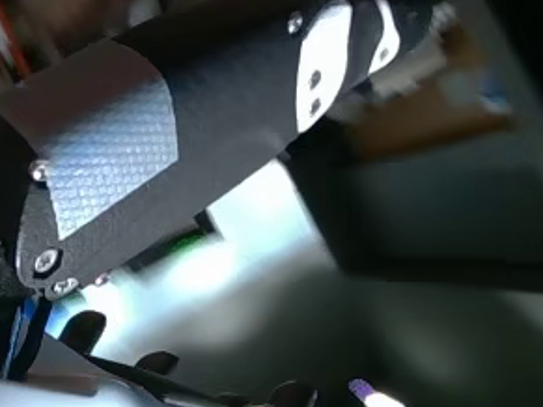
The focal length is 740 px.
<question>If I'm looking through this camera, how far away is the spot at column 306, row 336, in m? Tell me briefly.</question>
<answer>The camera is 5.18 meters from the spot at column 306, row 336.</answer>
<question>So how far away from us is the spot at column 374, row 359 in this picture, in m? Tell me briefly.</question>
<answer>Roughly 5.31 meters from the viewpoint.</answer>
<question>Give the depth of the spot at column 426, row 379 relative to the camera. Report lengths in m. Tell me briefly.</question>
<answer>4.87 meters.</answer>
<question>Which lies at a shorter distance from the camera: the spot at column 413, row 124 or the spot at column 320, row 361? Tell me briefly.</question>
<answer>the spot at column 413, row 124</answer>
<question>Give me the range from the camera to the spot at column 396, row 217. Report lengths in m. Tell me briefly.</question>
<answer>The spot at column 396, row 217 sits about 4.77 meters away.</answer>
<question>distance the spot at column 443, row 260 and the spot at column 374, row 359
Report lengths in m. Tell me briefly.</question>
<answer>The distance is about 1.07 meters.</answer>
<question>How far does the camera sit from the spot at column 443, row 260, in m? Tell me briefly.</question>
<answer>Somewhere near 4.60 meters.</answer>
